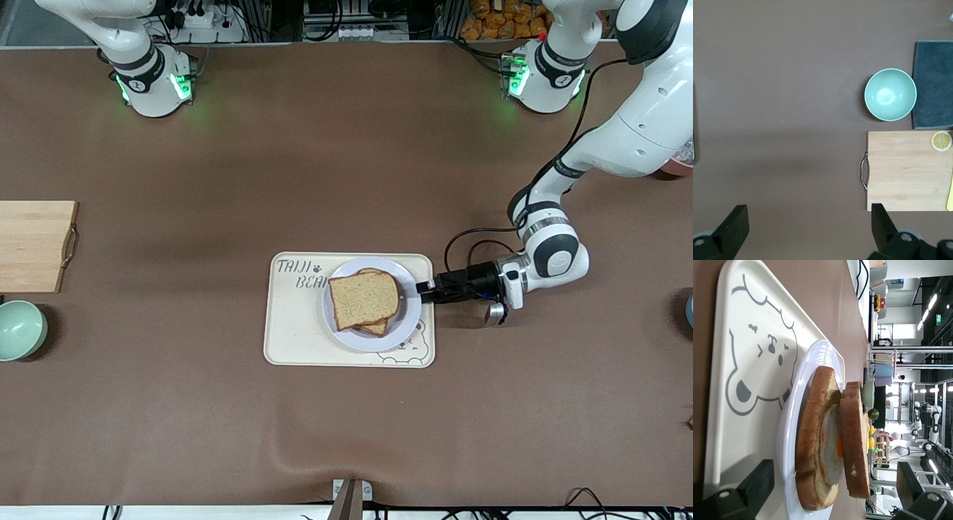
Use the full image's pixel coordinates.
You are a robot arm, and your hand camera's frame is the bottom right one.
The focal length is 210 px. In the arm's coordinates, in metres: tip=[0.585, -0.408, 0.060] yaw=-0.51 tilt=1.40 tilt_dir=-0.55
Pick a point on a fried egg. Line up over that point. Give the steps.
Fried egg: at (830, 447)
Going straight down, the gripper lands at: (795, 469)
Gap right in the image ≈ 0.045 m
Gap up in the image ≈ 0.002 m
Image right, in the arm's axes = (cos(yaw), sin(yaw)) = (cos(-0.51), sin(-0.51)) = (0.873, -0.488)
Image up, in the arm's axes = (-sin(yaw), cos(yaw)) = (0.488, 0.873)
Move = gap right × image right + gap up × image up = 0.045 × (0.873, -0.488) + 0.002 × (0.488, 0.873) = (0.040, -0.020) m
Target = tip + move = (0.585, -0.408) + (0.040, -0.020) = (0.625, -0.428) m
Distance to move = √(0.040² + (-0.020)²) = 0.045 m
Lined up before moving (within 0.02 m)? 0.045 ≥ 0.02, so no
